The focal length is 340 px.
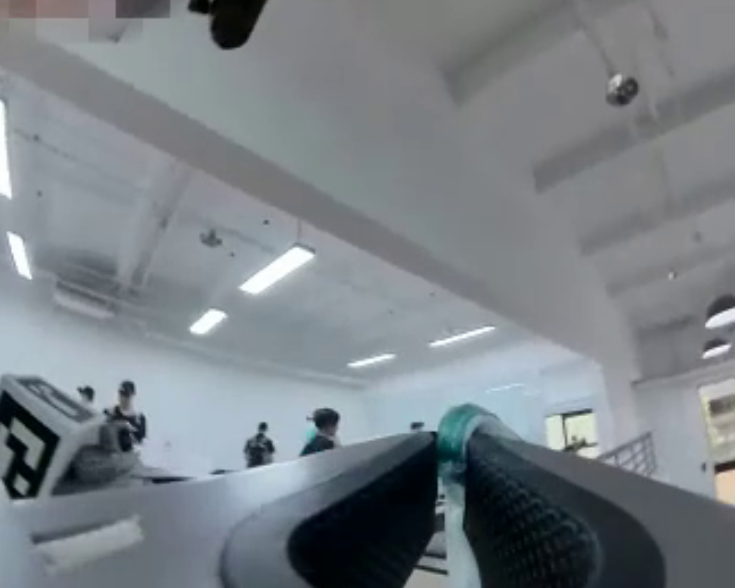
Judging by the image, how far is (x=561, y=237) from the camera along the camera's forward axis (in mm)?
3474

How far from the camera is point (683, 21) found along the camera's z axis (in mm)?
1339

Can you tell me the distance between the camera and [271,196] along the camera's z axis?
133.4 cm

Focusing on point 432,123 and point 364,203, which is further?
point 432,123

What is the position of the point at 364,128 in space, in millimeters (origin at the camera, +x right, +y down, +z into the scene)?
(-42, -796, 1573)

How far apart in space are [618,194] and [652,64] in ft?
5.430

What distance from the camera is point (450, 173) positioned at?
204.1 centimetres

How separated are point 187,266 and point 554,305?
488.7cm

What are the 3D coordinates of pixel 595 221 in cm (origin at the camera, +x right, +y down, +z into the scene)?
(281.3, -91.0, 357.6)

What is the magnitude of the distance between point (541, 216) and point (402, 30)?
88.70 inches

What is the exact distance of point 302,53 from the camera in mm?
1408

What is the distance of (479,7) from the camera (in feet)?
5.561

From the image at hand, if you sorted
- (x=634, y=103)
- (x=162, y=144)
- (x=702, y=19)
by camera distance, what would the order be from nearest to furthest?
(x=162, y=144) < (x=702, y=19) < (x=634, y=103)

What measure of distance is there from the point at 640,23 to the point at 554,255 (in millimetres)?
2263

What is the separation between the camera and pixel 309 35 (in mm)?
1459

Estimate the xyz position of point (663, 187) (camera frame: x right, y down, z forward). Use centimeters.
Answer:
(332.1, -122.7, 284.4)

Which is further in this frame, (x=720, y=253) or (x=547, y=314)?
(x=720, y=253)

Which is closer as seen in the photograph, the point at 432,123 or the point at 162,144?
the point at 162,144

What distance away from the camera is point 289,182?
1.267m

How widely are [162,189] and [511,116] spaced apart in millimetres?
3365

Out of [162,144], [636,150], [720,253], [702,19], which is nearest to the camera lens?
[162,144]

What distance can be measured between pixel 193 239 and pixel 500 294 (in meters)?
3.899

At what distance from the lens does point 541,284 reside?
263.0cm
